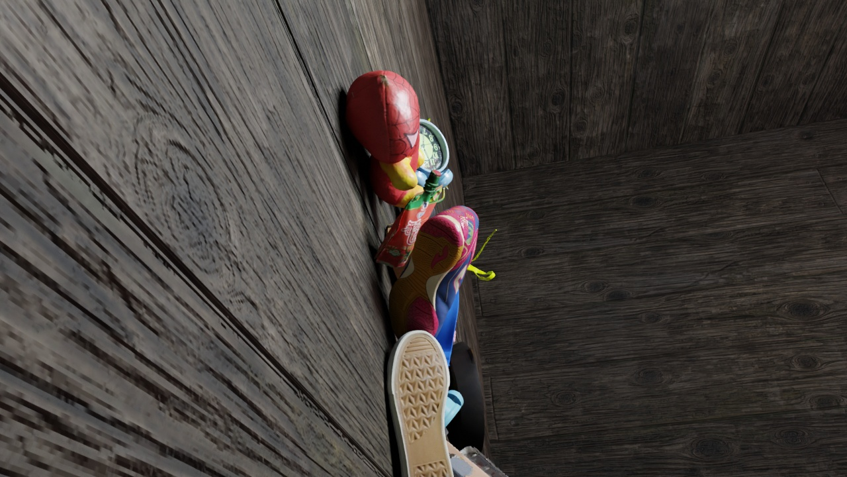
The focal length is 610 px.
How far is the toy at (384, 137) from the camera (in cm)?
83.9
